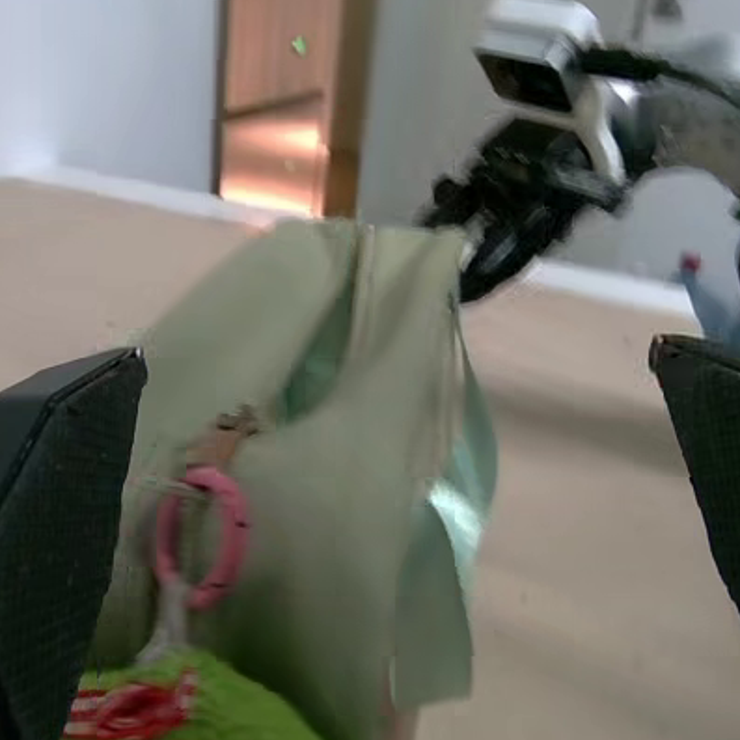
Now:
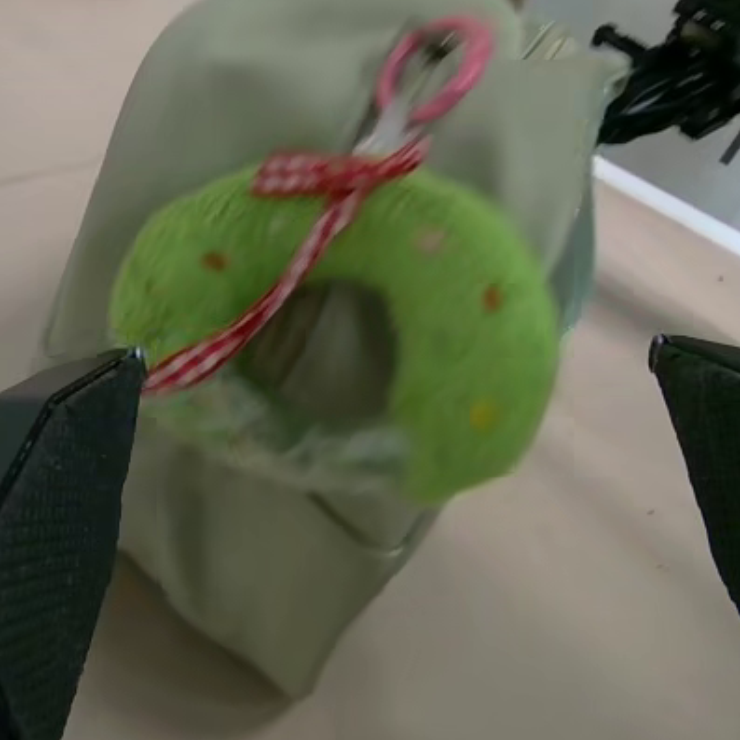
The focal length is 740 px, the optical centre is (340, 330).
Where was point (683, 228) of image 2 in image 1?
[576, 296]
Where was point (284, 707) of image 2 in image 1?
out of view
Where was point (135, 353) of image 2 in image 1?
on the gripper
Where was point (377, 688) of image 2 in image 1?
out of view
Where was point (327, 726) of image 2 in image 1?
out of view
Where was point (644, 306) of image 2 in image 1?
[561, 406]
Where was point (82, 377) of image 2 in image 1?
on the gripper
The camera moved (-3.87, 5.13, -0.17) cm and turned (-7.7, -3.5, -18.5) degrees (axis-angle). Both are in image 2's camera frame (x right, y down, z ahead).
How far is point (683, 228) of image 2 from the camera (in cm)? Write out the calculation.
Same point in image 1: (576, 296)
Lens distortion: small
With the camera's turn undone = (576, 296) rotated by (7.7, 3.5, 18.5) degrees = (643, 282)
Parallax in y = 282 - 228 = 54 px
Pixels from centre = 282 - 330 = -48 px
Depth = (focal length * move down - pixels from centre * move ahead) / parallax = (740 * 5.13 - (-48) * (-0.17)) / 54 = (3796.2 - 8.16) / 54 = 3788.04 / 54 = 70.1 cm
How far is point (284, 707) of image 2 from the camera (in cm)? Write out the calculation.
Same point in image 1: out of view, so can't triangulate
Depth by eye ≈ 18.6 cm
